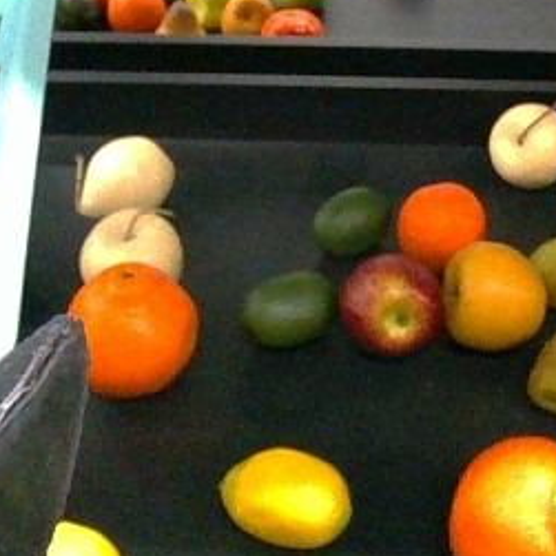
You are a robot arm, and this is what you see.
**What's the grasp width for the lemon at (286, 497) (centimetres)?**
8.4 cm.

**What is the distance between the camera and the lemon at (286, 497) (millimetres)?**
559 mm.

